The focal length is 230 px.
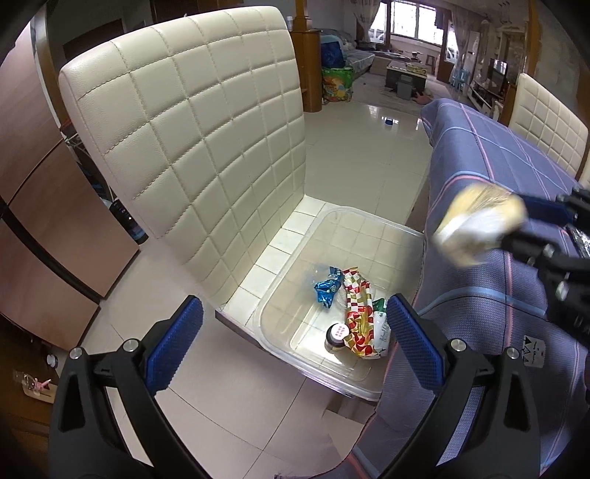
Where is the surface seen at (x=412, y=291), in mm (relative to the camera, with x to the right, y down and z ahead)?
(226, 105, 386)

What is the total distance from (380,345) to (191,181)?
38.9 cm

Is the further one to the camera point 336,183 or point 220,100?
point 336,183

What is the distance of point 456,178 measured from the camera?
232mm

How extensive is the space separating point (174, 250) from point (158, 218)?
57 millimetres

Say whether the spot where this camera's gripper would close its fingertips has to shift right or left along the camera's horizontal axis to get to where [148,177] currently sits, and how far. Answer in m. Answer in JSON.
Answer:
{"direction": "left", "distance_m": 0.160}

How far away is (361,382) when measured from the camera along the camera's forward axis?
33.8cm

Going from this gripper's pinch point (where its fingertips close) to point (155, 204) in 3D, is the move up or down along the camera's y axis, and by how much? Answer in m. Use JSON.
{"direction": "up", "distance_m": 0.072}

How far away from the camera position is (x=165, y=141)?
21.4cm

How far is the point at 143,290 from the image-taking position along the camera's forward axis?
992mm

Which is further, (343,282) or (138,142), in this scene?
(343,282)

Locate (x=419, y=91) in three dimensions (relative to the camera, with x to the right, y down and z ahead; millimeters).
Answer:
(1750, -2034, 2331)

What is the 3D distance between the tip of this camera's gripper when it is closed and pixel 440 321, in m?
0.129

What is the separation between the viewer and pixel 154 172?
0.212 m

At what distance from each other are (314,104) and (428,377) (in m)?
2.408

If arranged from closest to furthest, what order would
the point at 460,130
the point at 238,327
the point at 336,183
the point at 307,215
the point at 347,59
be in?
the point at 460,130, the point at 238,327, the point at 307,215, the point at 336,183, the point at 347,59

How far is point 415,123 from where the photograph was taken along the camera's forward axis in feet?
6.383

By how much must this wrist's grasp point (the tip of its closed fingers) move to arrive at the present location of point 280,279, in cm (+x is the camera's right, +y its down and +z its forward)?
(-1.9, 2.5, 18.0)

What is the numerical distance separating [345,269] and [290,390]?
0.570 metres

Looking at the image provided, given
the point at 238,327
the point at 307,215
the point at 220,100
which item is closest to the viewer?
the point at 220,100

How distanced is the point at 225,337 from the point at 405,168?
5.070 ft

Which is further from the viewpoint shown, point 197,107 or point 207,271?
point 207,271

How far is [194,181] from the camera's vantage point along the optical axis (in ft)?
0.903

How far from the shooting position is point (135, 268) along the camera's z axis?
107.3 centimetres

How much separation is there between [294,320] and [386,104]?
9.049 feet

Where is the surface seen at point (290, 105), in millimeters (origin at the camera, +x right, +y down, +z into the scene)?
(-9, -254, 390)

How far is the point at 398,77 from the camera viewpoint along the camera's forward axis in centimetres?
234.6
